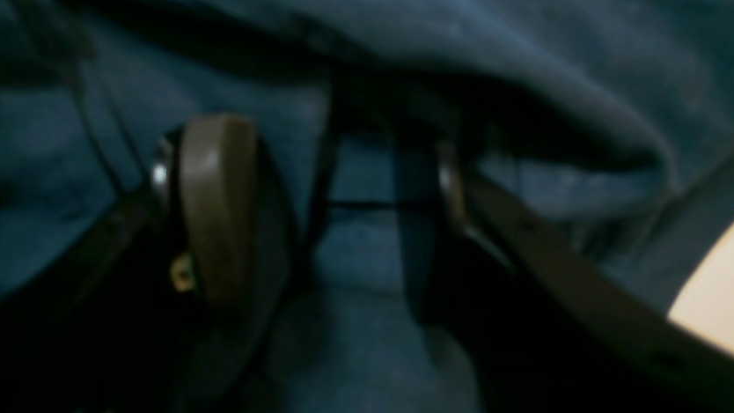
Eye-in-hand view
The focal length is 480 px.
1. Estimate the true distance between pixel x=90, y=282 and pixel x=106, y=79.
~5.5 cm
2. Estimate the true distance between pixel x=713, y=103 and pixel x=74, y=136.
~13.7 cm
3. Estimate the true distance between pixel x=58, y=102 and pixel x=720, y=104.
~14.1 cm
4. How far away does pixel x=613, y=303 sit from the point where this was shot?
~6.6 cm
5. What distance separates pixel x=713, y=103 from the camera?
~10.8 cm
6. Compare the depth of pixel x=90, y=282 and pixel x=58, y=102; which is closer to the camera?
Pixel x=90, y=282
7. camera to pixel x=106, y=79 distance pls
~9.8 cm
